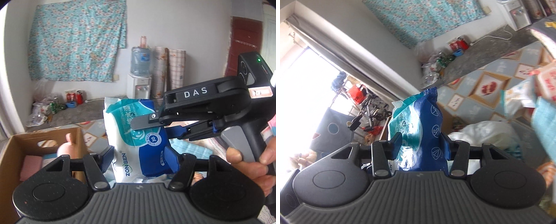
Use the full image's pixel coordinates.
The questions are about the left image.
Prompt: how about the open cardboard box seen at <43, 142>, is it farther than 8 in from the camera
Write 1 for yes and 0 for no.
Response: 1

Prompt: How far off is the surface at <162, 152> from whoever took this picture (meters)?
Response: about 0.139 m

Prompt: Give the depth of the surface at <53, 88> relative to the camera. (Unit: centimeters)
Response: about 158.1 cm

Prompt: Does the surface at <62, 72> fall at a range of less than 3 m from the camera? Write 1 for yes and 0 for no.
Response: 1

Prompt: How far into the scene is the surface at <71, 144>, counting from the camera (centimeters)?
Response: about 34.0 cm

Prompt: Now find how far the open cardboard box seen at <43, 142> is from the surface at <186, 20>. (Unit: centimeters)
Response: about 232.4 cm

